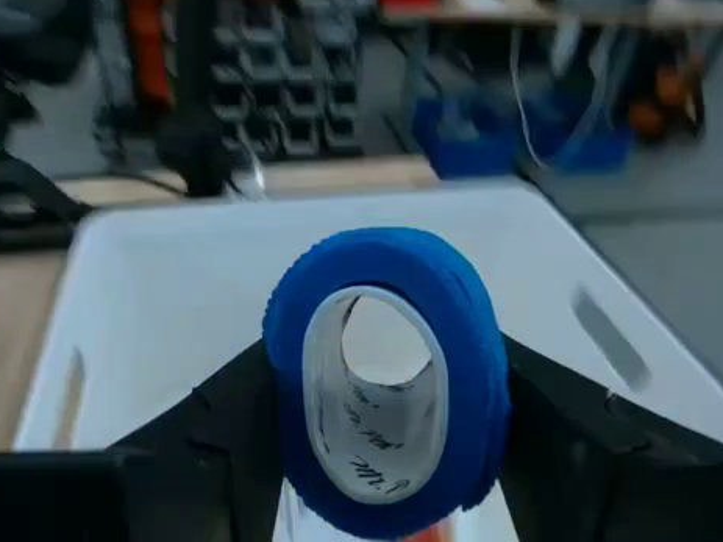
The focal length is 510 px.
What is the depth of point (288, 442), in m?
0.086
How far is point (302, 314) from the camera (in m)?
0.086
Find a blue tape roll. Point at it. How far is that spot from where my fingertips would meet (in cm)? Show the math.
Where the fingertips would meet: pixel (380, 349), depth: about 10.9 cm
Blue tape roll: pixel (400, 260), depth: about 8.1 cm
Ahead = object depth - fingertip depth = 8.1 - 10.9 = -2.8 cm
Right of the fingertips: about 0.0 cm
Down from the fingertips: about -1.9 cm
Straight-line distance = sqrt(ahead^2 + right^2 + down^2) = sqrt((-2.8)^2 + 0.0^2 + (-1.9)^2) = 3.4 cm
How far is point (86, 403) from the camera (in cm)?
34.6
